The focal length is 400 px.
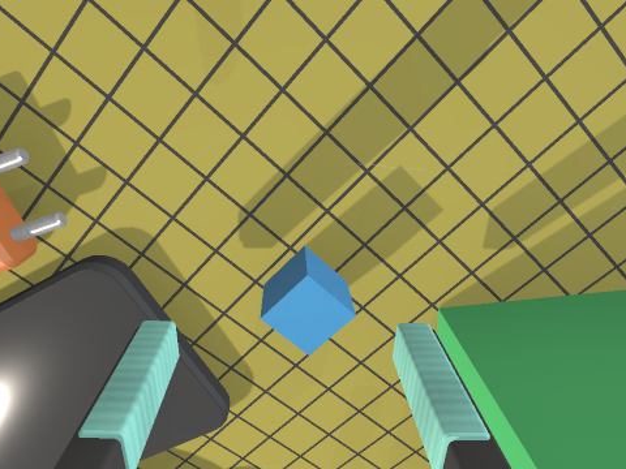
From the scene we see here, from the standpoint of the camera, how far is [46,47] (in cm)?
9.8

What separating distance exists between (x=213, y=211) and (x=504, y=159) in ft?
0.283

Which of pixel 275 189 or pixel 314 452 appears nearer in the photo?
pixel 275 189

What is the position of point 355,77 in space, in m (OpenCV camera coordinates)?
(0.011, -0.042, 0.106)

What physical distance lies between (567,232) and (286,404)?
0.112m

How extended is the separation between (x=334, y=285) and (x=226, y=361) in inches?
2.10

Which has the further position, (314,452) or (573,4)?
(314,452)

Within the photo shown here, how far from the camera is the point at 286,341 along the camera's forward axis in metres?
0.139

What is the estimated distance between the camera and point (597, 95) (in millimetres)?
112

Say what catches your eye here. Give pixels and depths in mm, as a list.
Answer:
- phone [33,378]: 129 mm
- block [307,301]: 110 mm

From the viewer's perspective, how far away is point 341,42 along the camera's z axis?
0.337ft

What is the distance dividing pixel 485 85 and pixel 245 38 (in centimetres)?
6.5

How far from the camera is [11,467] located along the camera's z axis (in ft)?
0.474

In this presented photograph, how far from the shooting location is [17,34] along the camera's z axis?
0.318ft

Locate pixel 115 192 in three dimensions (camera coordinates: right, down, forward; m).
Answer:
(-0.058, -0.012, 0.114)

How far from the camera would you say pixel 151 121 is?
10.7cm

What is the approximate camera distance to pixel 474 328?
12.4 centimetres
